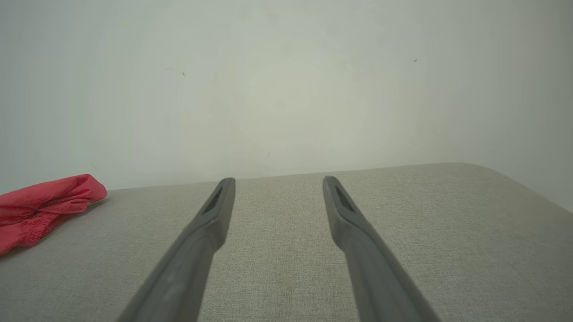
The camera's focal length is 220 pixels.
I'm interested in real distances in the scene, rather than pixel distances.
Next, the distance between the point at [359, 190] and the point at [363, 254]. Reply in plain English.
Close to 32.1 centimeters.

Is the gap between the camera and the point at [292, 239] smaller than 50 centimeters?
yes

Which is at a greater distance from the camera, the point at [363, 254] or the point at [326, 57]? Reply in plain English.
The farther one is the point at [326, 57].

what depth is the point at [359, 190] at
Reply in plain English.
Depth: 37.4 centimeters.

